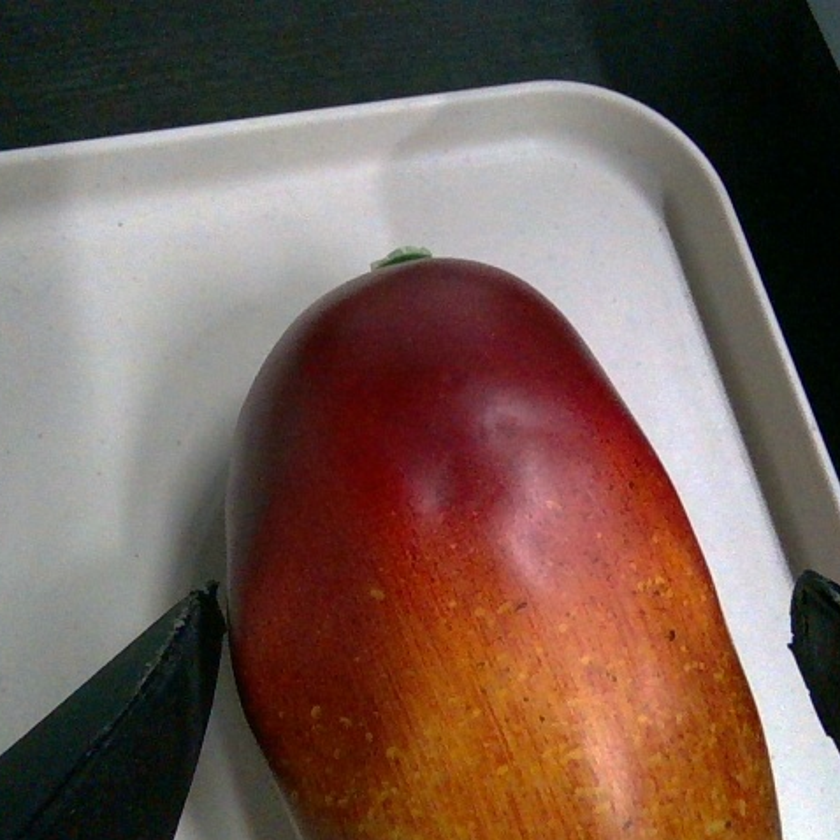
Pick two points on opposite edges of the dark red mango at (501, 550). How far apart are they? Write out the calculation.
Real span ≈ 5.5 cm
Endpoints: (231, 550), (698, 550)
Apparent span = 698 - 231 = 467 px
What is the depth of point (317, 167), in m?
0.143
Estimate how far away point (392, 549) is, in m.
0.074
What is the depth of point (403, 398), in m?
0.081
